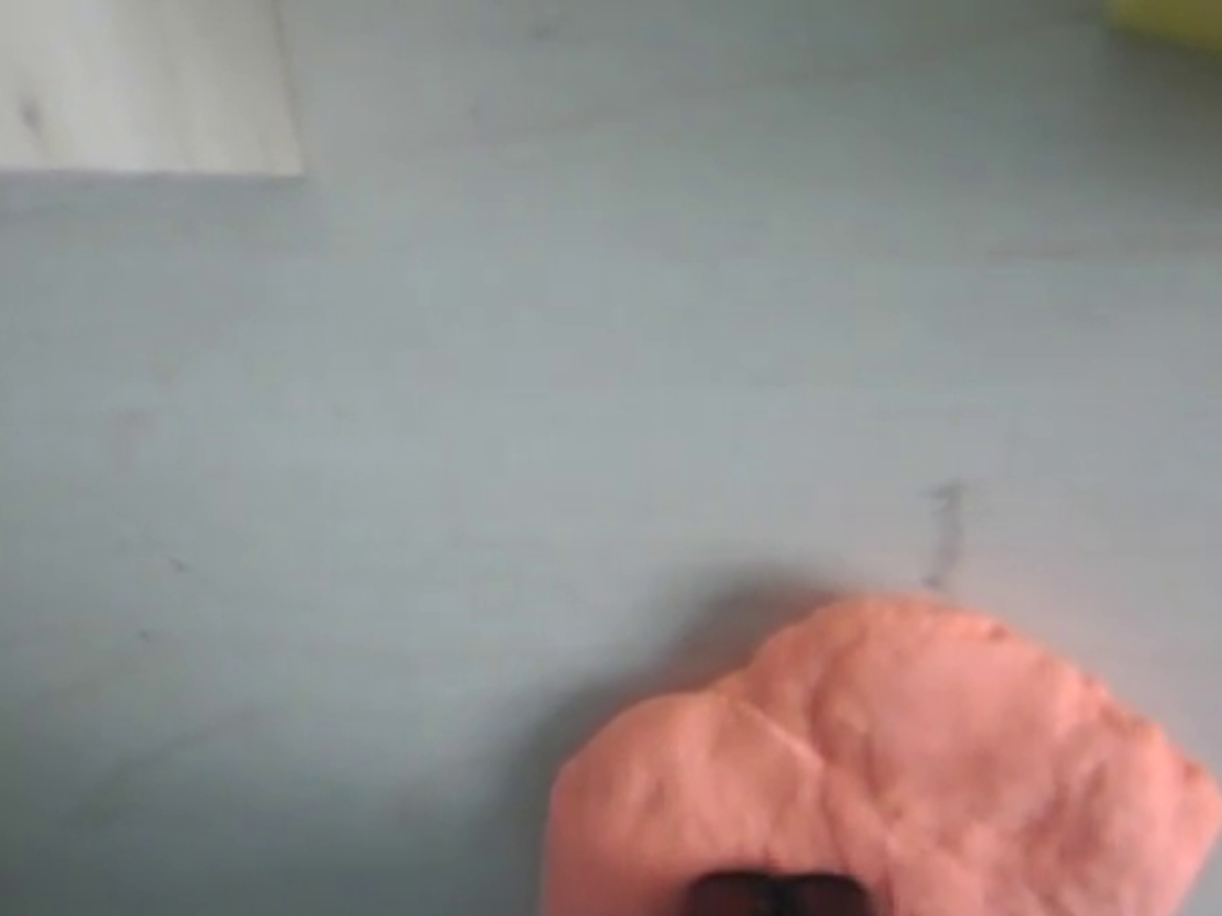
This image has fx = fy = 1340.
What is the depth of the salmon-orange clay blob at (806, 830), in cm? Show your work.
True size ~ 5.7 cm
Endpoints: (552, 817), (1207, 852)
Size in pixels = sqrt((1207 - 552)**2 + (852 - 817)**2) = 656 px
Depth = focal length * true size / size in pixels = 1340 * 5.7 / 656 = 11.6 cm
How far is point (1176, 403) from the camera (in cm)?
10.9
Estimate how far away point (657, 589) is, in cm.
12.0
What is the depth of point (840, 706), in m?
0.112
